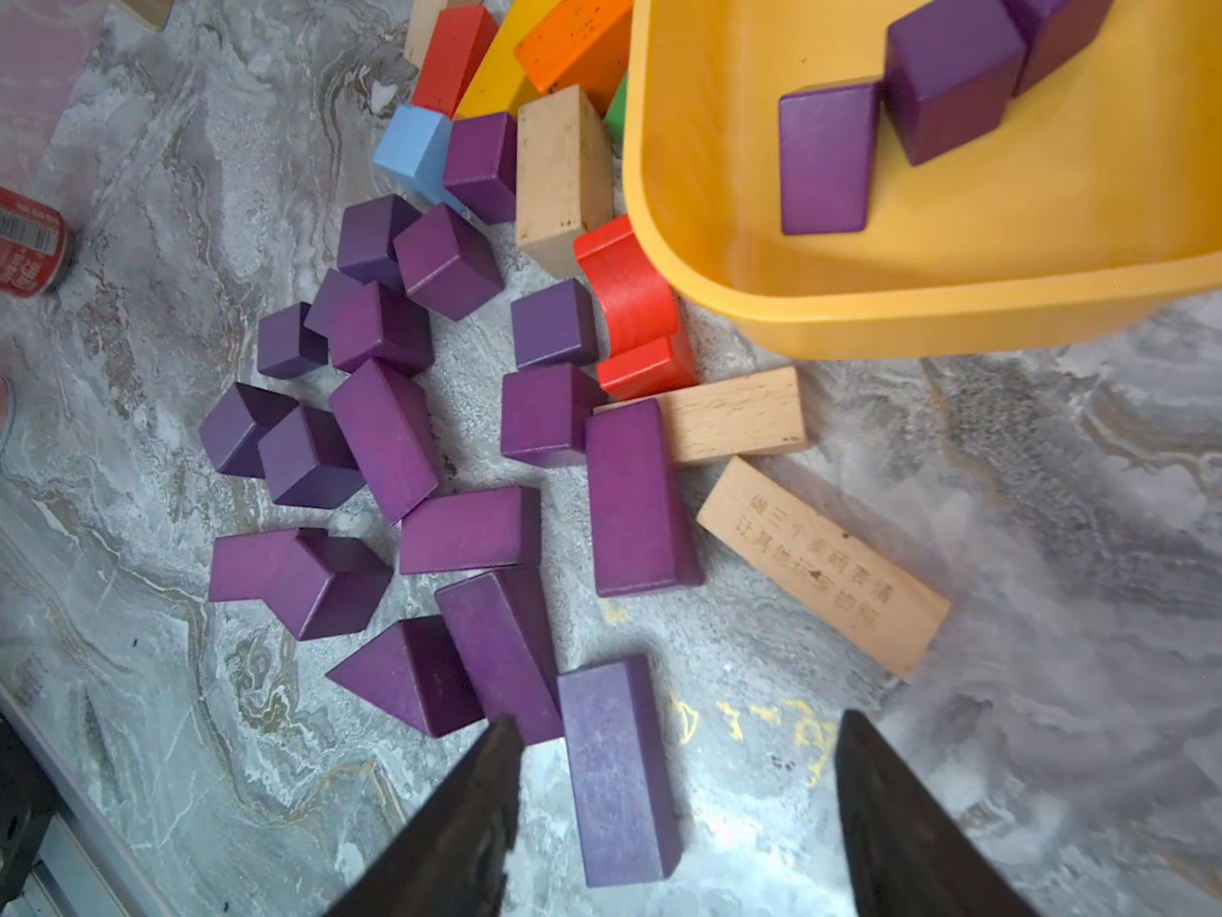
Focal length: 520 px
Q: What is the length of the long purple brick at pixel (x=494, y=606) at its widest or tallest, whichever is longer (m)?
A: 0.063 m.
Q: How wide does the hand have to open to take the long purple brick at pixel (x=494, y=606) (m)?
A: 0.033 m.
